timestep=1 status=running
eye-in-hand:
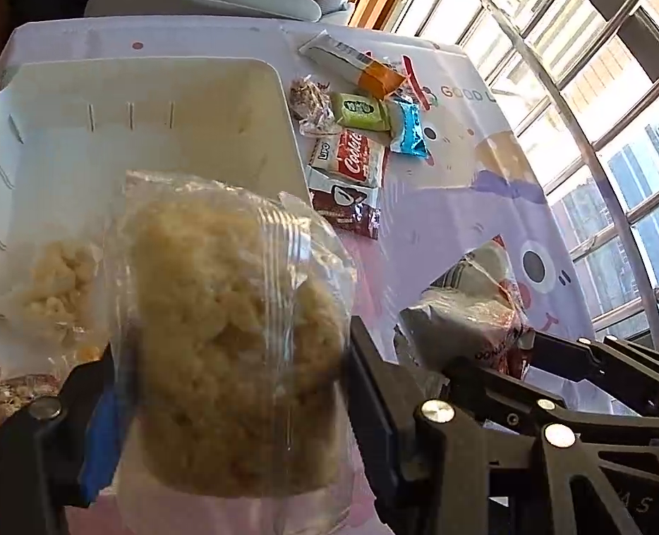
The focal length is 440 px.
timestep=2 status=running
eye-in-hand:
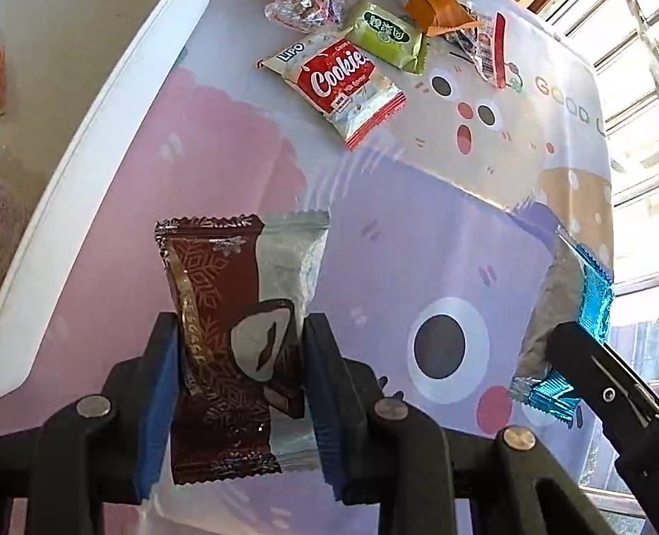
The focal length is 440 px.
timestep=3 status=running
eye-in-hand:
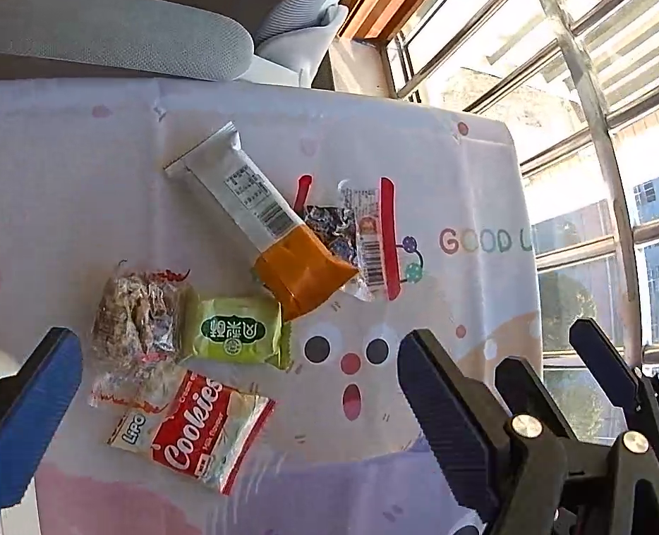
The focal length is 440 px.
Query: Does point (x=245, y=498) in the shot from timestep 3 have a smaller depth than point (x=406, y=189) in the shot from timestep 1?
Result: yes
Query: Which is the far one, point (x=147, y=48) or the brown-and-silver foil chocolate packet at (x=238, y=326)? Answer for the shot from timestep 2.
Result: point (x=147, y=48)
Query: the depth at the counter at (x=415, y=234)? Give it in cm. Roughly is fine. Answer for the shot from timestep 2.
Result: 27 centimeters
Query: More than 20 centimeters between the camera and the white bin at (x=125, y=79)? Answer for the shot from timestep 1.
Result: yes
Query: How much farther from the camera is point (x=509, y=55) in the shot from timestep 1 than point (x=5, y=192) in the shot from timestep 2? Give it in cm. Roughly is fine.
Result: 51 centimeters
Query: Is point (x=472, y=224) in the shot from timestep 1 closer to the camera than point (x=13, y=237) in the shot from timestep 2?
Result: no
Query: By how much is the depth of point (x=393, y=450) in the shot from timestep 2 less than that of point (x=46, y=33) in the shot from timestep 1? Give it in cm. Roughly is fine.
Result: 29 centimeters
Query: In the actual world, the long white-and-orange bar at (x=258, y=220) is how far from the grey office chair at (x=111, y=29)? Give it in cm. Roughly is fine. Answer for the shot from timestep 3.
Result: 17 centimeters
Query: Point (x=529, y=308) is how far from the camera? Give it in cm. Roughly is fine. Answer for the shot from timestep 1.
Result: 46 centimeters
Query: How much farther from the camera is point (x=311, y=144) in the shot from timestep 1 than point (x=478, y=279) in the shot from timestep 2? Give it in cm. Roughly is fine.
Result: 14 centimeters
